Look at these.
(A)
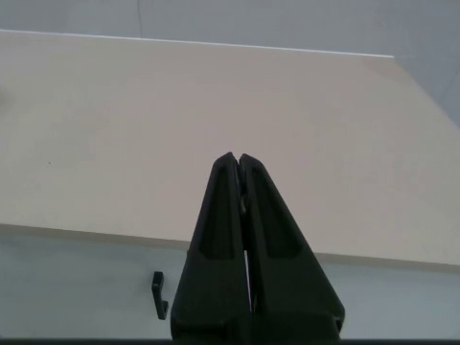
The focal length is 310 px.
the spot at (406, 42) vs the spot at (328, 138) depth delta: 32.3 cm
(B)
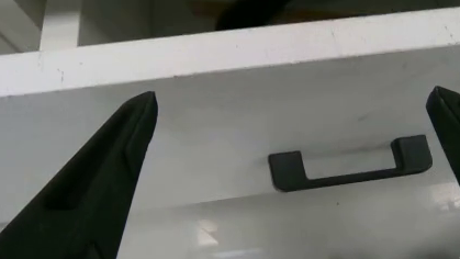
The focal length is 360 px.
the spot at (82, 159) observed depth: 9.6 cm
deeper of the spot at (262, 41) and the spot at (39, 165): the spot at (39, 165)
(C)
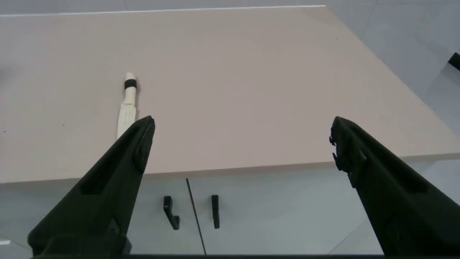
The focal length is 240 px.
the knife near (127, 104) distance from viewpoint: 37.4 cm
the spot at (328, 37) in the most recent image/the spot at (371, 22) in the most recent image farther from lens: the spot at (371, 22) in the most recent image
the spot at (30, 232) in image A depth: 31.5 cm
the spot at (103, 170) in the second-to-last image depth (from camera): 9.6 cm
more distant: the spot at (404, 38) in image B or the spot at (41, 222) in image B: the spot at (404, 38) in image B
